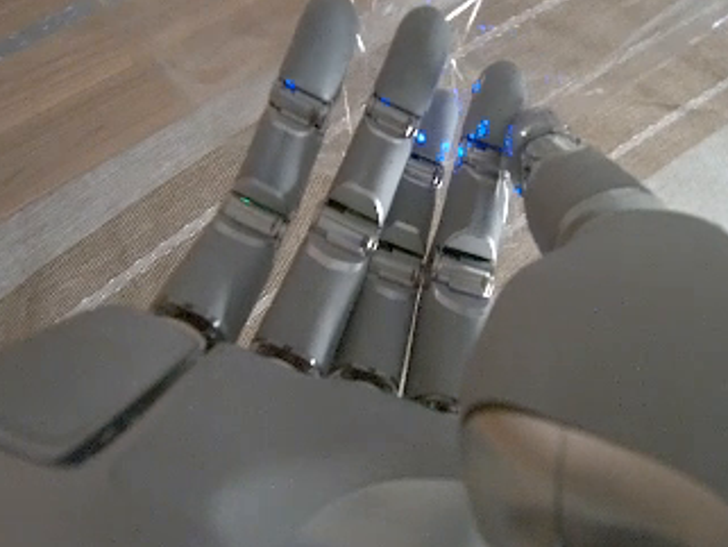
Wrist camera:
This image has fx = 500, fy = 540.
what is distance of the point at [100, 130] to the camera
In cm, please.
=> around 43.5 centimetres
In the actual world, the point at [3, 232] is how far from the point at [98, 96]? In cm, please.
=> around 13.3 centimetres
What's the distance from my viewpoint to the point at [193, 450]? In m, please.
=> around 0.063 metres
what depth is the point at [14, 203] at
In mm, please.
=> around 440 millimetres
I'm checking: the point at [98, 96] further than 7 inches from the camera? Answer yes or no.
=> yes
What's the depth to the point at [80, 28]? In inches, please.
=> around 12.6 inches
